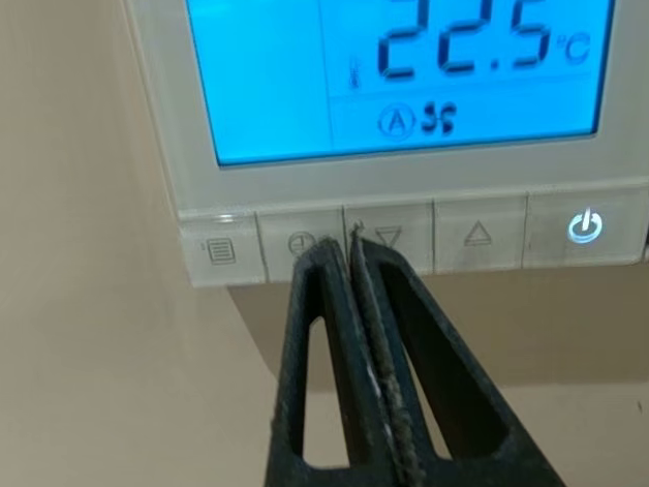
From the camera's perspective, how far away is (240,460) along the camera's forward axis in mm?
177

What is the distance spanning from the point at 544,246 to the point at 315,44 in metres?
0.053

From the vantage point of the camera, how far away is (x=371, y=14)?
4.13 inches

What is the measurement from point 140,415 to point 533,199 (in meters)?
0.113

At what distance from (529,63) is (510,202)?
23mm

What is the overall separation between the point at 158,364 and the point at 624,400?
11.3 cm

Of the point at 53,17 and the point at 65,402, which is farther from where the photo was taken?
the point at 65,402

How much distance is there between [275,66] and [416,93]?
2.3 cm

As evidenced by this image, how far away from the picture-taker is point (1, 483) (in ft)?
0.611

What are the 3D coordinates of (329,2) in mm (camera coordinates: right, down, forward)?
(0, -36, 104)

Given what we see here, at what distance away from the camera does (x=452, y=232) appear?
0.121 m

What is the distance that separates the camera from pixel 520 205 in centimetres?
11.9

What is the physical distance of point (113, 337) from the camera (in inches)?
6.23

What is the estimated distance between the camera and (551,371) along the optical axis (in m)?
0.158

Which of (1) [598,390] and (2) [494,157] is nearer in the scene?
(2) [494,157]

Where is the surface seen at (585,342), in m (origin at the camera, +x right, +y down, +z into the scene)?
(0.058, 0.023, 0.154)

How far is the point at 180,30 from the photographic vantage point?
4.18 inches

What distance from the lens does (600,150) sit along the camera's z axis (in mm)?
113

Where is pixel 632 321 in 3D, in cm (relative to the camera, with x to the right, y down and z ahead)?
(6.7, 1.7, 15.1)
